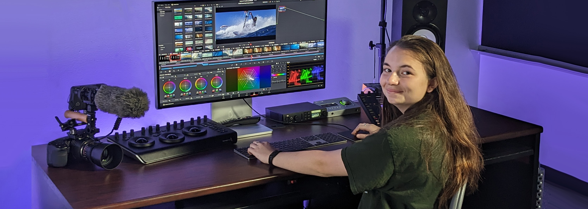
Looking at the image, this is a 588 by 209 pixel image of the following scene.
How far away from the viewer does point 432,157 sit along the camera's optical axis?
1534 millimetres

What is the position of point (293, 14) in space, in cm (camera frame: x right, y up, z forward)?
(0, 35, 224)

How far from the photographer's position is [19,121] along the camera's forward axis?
2.35 meters

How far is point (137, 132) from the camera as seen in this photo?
204cm

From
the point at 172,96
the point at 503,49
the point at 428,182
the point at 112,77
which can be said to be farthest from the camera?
the point at 503,49

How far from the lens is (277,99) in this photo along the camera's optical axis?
117 inches

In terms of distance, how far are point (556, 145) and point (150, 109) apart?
7.78 ft

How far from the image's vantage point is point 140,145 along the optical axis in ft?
6.07

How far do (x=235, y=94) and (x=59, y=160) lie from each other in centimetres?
70

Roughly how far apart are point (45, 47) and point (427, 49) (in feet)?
5.14

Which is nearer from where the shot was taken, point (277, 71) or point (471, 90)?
point (277, 71)

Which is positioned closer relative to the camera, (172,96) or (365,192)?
(365,192)

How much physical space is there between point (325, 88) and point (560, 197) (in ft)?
4.68

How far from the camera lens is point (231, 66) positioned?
2.14 m

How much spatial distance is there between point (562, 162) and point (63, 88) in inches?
109

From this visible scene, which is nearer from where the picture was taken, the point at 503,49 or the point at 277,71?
the point at 277,71

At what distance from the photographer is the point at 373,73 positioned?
326 centimetres

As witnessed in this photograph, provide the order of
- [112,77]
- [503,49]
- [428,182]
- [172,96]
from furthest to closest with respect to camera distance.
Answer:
[503,49] > [112,77] > [172,96] > [428,182]

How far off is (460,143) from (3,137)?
179 centimetres

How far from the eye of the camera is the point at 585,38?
3.12m

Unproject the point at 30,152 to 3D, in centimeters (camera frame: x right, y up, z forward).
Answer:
(-110, -20, 238)

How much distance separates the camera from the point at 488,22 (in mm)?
3672

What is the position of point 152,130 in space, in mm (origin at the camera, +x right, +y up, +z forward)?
(-500, -92, 2023)
